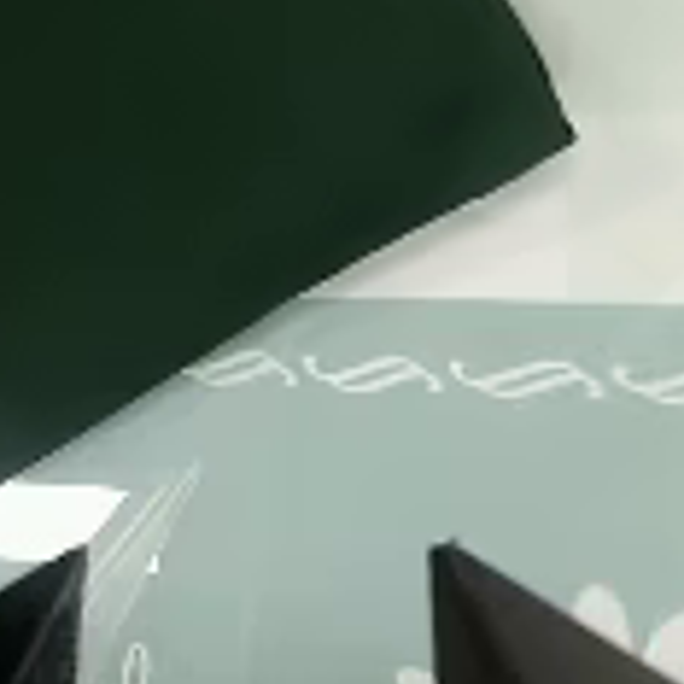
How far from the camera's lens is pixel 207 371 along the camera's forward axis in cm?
33.4

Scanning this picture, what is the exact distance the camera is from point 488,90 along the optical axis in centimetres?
26.8

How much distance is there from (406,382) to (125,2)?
0.357 feet

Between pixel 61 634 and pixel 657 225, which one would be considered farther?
pixel 657 225

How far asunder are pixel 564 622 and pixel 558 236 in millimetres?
135

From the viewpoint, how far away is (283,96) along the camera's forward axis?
280 mm

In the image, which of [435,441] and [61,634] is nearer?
[61,634]

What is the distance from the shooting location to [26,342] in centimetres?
33.4

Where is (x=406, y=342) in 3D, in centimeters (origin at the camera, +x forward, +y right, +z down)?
(31.2, 1.5, 0.0)

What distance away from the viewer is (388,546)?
342 mm

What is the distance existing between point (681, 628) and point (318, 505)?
9.2cm

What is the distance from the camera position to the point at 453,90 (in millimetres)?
269

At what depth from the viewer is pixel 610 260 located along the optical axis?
28.7cm

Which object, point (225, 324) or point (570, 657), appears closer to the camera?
point (570, 657)

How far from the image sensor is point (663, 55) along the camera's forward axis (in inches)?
10.35

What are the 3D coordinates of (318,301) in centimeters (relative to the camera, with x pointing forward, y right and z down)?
(31.4, -0.6, -1.0)

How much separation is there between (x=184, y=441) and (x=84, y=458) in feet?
0.11

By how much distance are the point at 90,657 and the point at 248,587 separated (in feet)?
0.22

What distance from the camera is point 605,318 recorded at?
29.4 cm

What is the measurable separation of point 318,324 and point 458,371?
35 millimetres

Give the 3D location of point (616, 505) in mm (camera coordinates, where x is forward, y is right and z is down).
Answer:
(315, 63, 38)
